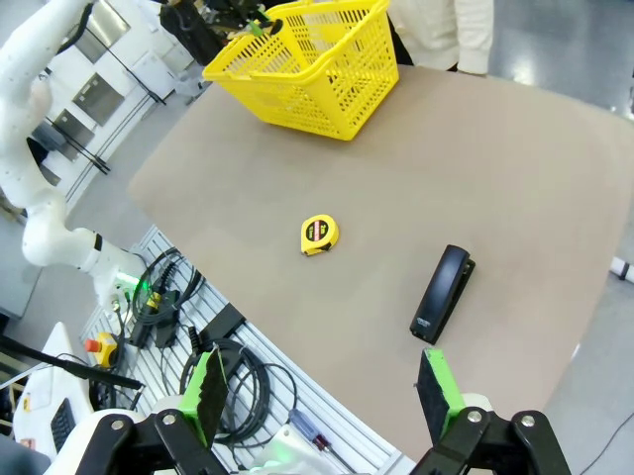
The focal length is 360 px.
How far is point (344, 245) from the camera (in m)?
0.539
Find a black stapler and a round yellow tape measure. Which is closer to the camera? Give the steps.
Black stapler: pixel (454, 269), depth: about 39.0 cm
Round yellow tape measure: pixel (320, 230), depth: about 54.9 cm
Comparison: 39.0 < 54.9
Answer: black stapler
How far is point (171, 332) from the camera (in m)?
0.815
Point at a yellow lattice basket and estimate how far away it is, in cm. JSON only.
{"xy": [318, 78], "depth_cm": 48.6}
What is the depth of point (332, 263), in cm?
53.4
